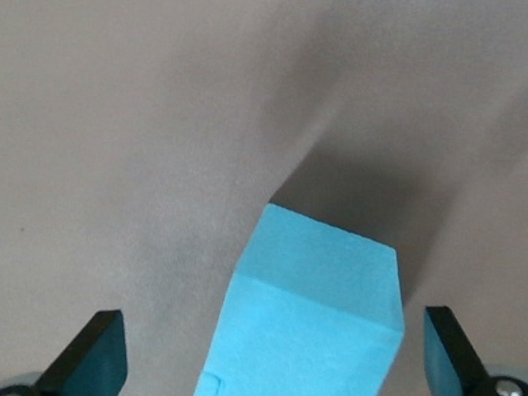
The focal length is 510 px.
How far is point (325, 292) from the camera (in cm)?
17.3
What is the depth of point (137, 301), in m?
0.24
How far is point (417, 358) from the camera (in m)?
0.23
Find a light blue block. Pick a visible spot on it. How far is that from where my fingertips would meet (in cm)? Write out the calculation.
Where the fingertips would meet: pixel (276, 315), depth ≈ 16.4 cm
Light blue block: pixel (309, 334), depth ≈ 16.8 cm
Forward = object depth - fingertip depth = 16.8 - 16.4 = 0.4 cm
Right of the fingertips ≈ 1.0 cm
Down from the fingertips ≈ 0.8 cm
Distance = √(forward² + right² + down²) = √(0.4² + 1.0² + 0.8²) = 1.3 cm
